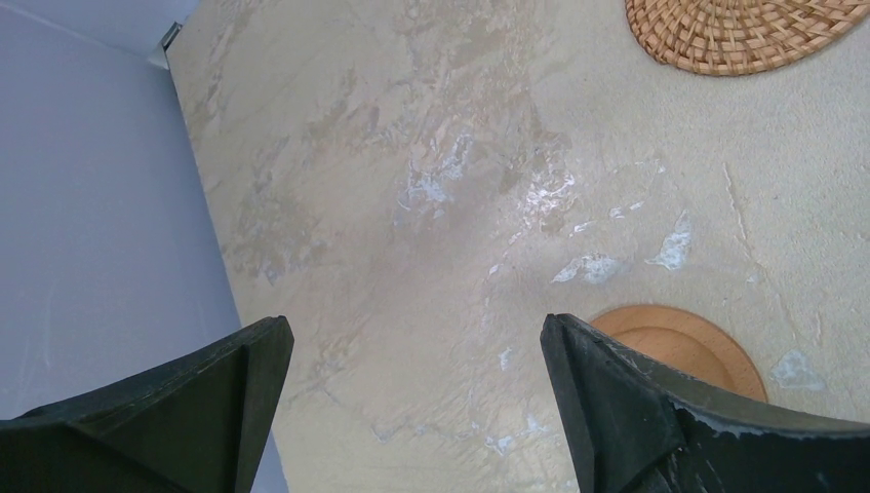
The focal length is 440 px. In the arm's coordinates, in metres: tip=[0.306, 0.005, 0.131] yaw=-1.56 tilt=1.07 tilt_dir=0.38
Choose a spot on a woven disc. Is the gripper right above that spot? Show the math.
Woven disc: at (711, 36)
Spot straight below the gripper: (541, 319)
Error right in the picture ≈ 0.090 m
Error up in the picture ≈ 0.132 m
Picture right, in the arm's axes = (cos(yaw), sin(yaw)) = (cos(-1.56), sin(-1.56)) = (0.011, -1.000)
Picture up, in the arm's axes = (-sin(yaw), cos(yaw)) = (1.000, 0.011)
Move = error right × picture right + error up × picture up = 0.090 × (0.011, -1.000) + 0.132 × (1.000, 0.011) = (0.133, -0.089) m
Target = tip + move = (0.306, 0.005) + (0.133, -0.089) = (0.439, -0.084) m
Distance to move = √(0.133² + (-0.089)²) = 0.160 m
Lined up (within 0.02 m)? 0.160 ≥ 0.02, so no
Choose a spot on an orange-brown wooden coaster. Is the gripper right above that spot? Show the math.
Orange-brown wooden coaster: at (666, 333)
Spot straight below the gripper: (541, 319)
Error right in the picture ≈ 0.063 m
Error up in the picture ≈ -0.006 m
Picture right, in the arm's axes = (cos(yaw), sin(yaw)) = (cos(-1.56), sin(-1.56)) = (0.011, -1.000)
Picture up, in the arm's axes = (-sin(yaw), cos(yaw)) = (1.000, 0.011)
Move = error right × picture right + error up × picture up = 0.063 × (0.011, -1.000) + (-0.006) × (1.000, 0.011) = (-0.005, -0.063) m
Target = tip + move = (0.306, 0.005) + (-0.005, -0.063) = (0.301, -0.058) m
Distance to move = √((-0.005)² + (-0.063)²) = 0.063 m
Lined up (within 0.02 m)? 0.063 ≥ 0.02, so no
